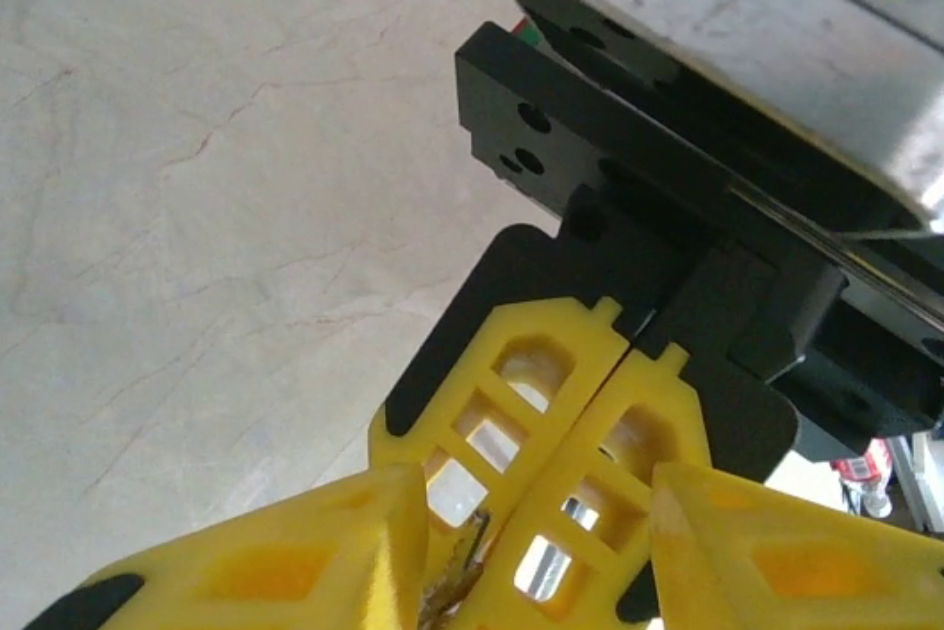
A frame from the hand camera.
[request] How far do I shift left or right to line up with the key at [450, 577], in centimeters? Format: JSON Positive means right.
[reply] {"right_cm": -1.3}
